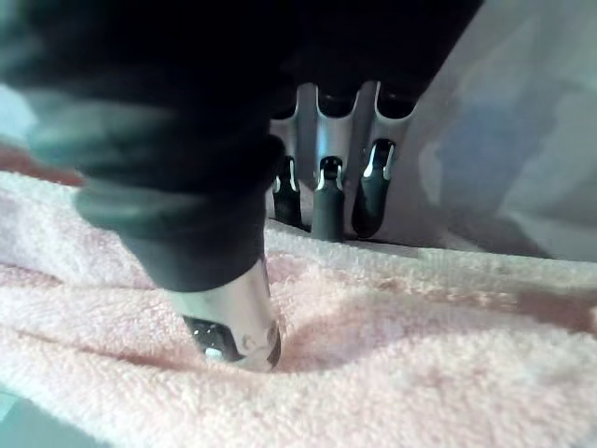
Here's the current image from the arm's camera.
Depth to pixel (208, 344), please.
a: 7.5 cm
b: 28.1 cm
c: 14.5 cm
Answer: a: 7.5 cm
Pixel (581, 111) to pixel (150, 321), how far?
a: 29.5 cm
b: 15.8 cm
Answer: b: 15.8 cm
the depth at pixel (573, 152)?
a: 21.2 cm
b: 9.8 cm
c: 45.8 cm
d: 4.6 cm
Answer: b: 9.8 cm
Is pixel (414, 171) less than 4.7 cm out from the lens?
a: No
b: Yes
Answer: a: No
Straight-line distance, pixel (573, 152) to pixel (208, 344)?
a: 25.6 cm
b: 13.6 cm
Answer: b: 13.6 cm
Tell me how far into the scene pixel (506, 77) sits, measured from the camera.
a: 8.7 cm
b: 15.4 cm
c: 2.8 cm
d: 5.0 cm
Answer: a: 8.7 cm
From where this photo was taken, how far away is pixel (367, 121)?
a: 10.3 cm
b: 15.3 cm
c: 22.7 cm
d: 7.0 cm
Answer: a: 10.3 cm
